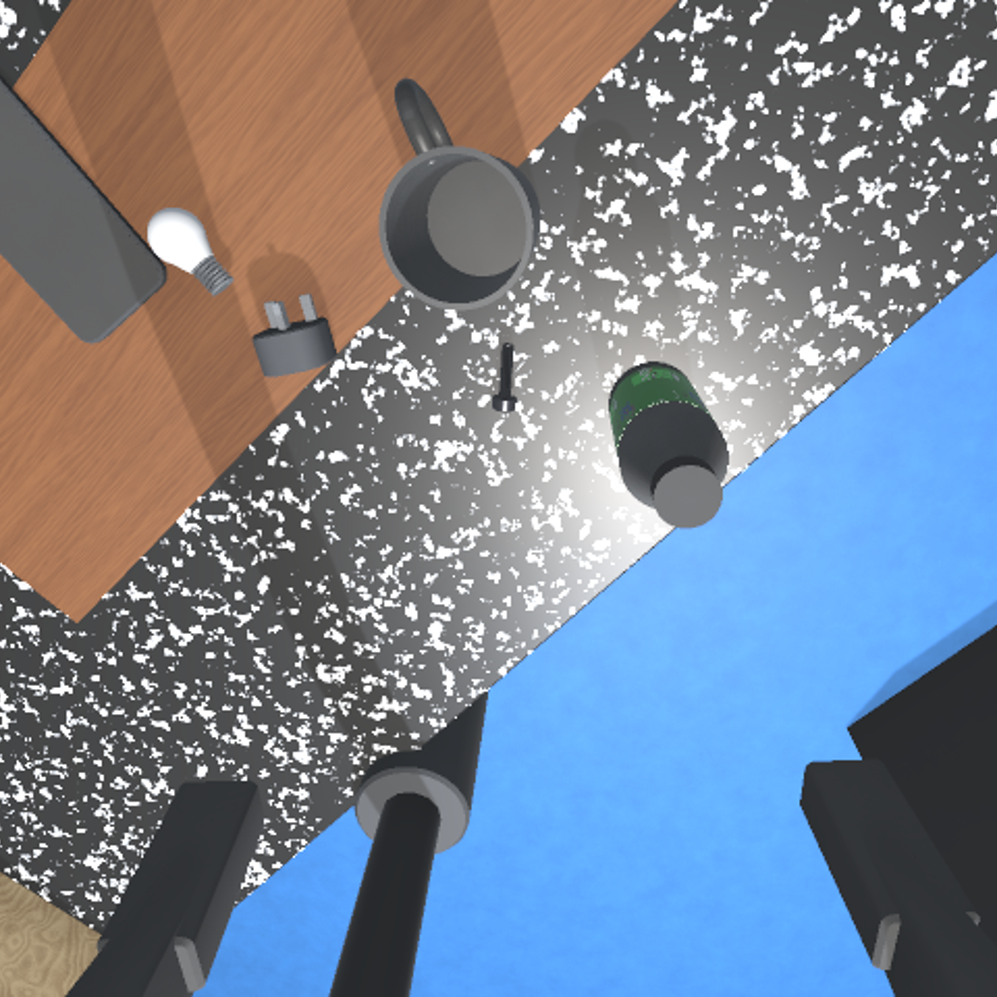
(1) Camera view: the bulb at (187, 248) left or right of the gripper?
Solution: Left
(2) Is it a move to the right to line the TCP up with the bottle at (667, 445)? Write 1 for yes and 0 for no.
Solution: 1
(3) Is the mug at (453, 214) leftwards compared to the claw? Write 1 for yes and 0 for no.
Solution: 1
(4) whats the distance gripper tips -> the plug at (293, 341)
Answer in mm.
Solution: 384 mm
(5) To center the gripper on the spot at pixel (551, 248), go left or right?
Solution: Right
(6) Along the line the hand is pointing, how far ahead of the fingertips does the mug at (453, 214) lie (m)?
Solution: 0.397 m
